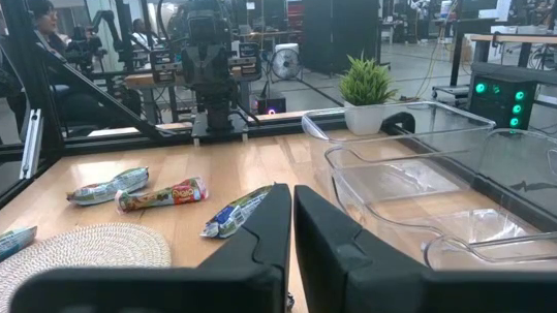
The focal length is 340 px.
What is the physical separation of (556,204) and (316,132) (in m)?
0.298

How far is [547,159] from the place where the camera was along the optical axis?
435mm

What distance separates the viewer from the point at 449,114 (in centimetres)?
55.9

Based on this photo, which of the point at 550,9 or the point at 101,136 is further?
the point at 550,9

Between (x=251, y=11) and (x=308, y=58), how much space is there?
1.124m

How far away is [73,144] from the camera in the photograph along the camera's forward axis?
72.3 centimetres

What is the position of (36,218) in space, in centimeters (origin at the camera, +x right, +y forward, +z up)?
(-35.3, 47.4, -9.1)

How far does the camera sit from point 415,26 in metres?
4.575

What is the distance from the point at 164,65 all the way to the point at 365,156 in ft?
1.294

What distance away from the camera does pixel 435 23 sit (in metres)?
4.415

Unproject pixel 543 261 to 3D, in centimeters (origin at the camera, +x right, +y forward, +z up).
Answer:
(26.7, 35.3, -10.6)

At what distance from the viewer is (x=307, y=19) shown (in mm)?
4790

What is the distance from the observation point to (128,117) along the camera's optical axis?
0.707 m

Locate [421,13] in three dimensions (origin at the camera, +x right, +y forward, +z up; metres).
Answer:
(1.896, 4.479, 1.900)

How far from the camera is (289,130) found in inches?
30.66

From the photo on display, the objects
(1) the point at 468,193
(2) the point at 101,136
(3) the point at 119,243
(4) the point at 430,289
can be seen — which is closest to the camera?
(4) the point at 430,289

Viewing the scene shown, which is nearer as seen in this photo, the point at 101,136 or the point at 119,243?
the point at 119,243

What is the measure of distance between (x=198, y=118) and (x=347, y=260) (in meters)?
0.787

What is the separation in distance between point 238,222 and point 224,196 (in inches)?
3.70

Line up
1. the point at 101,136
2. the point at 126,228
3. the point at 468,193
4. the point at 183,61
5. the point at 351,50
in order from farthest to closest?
the point at 351,50, the point at 101,136, the point at 183,61, the point at 468,193, the point at 126,228

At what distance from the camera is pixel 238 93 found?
74.0 centimetres

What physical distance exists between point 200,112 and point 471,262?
0.658 meters

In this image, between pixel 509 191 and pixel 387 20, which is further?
pixel 387 20
